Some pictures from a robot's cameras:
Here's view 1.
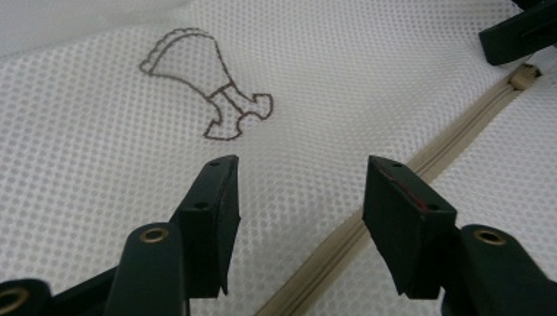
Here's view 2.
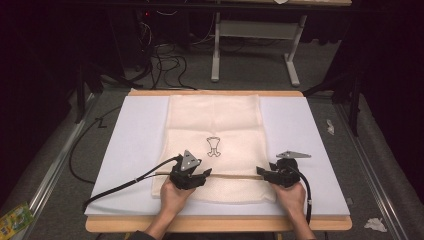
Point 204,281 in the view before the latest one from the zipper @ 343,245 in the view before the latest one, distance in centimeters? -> 7.4
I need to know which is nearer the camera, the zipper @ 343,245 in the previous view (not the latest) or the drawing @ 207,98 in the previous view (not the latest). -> zipper
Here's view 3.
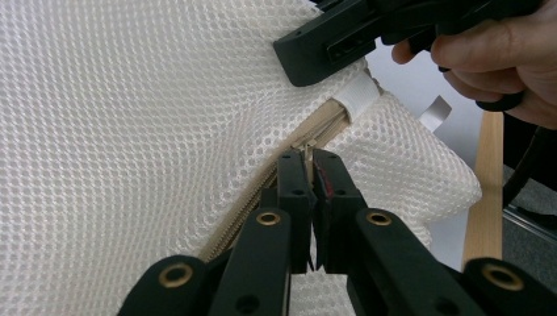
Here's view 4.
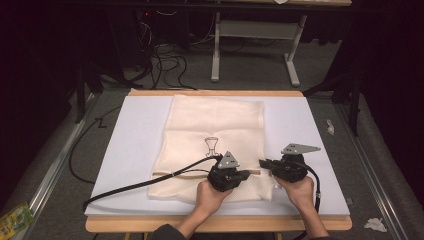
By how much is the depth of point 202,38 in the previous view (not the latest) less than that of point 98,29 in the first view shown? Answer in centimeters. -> 8.0
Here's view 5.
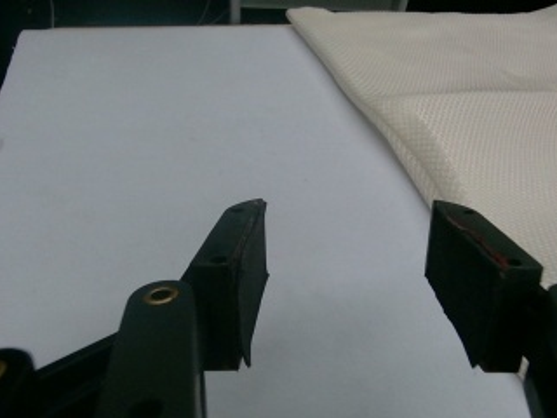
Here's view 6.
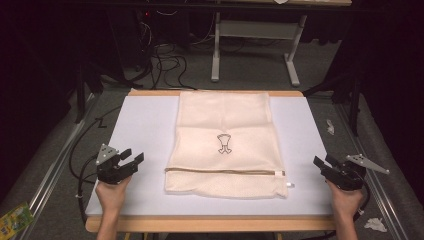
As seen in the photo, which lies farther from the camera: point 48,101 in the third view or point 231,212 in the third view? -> point 48,101 in the third view
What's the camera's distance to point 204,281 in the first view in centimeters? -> 7.6
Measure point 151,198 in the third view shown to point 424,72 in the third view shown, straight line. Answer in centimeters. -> 28.6
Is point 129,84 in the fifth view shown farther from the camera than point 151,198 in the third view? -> Yes.
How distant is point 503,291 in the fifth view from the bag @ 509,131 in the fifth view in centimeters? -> 23.8
